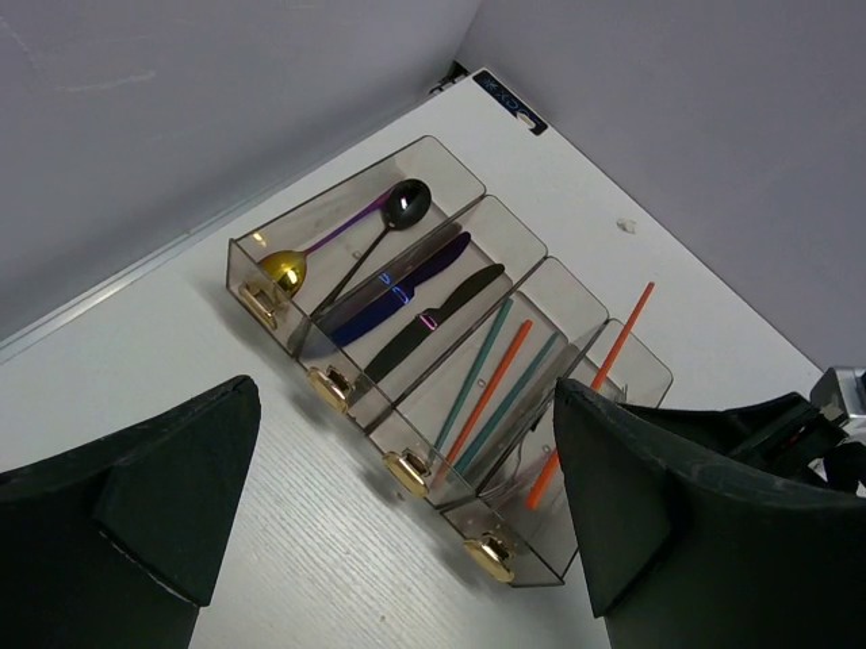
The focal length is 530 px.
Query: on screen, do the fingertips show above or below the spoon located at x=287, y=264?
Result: below
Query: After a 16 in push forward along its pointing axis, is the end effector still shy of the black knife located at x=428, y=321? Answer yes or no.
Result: no
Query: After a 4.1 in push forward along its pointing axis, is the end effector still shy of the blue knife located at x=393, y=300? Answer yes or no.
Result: yes
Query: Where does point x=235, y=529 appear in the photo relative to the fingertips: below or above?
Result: below
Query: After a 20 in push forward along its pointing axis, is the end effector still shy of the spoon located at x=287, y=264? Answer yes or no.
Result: no
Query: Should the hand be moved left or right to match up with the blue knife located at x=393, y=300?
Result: left
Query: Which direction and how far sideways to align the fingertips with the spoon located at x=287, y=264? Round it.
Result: 4 in left
